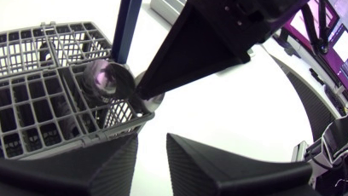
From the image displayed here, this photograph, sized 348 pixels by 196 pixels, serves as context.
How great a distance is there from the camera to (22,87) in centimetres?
11.8

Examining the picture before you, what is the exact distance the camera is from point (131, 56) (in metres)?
0.388

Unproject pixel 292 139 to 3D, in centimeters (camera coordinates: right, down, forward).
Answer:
(34.5, 12.2, 47.7)

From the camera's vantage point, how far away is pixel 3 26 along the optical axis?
27.2cm

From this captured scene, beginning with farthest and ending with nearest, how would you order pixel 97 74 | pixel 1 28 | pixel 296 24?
pixel 296 24, pixel 1 28, pixel 97 74

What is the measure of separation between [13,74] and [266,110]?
0.552 meters

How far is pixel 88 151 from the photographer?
0.064 m

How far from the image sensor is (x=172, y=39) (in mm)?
111

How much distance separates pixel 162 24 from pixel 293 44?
1566 millimetres

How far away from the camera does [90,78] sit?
137 mm

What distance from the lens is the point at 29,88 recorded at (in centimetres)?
12.1

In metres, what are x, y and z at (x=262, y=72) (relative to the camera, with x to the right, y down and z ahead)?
(0.329, -0.088, 0.661)

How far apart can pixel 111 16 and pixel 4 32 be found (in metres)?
0.362

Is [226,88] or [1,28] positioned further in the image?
[226,88]

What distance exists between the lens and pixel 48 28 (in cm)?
16.7

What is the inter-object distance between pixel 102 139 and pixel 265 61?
80.9cm

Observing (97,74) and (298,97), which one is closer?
(97,74)

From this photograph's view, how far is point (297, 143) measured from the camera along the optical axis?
478 millimetres

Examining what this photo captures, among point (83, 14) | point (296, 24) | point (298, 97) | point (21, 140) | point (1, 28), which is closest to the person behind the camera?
point (21, 140)

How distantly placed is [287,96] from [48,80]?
738 mm

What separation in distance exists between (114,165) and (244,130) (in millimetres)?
382

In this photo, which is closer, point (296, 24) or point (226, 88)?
point (226, 88)

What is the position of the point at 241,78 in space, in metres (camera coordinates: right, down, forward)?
(0.204, -0.058, 0.553)
